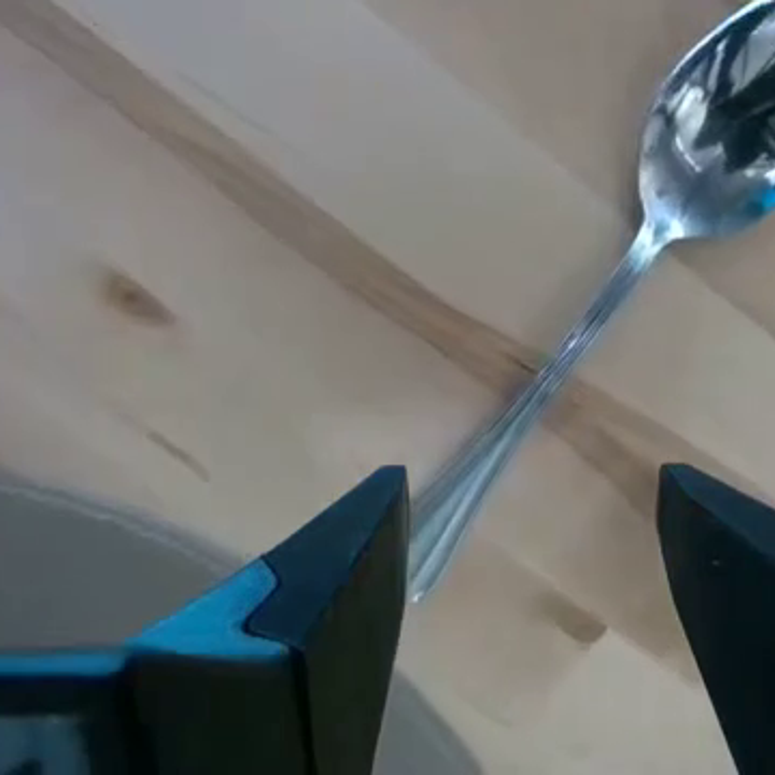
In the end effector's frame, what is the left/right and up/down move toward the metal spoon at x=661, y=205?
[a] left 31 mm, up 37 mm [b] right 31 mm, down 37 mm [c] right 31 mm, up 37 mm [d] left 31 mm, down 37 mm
c
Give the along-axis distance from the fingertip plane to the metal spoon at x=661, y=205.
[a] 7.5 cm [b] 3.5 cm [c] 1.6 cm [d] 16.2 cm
a
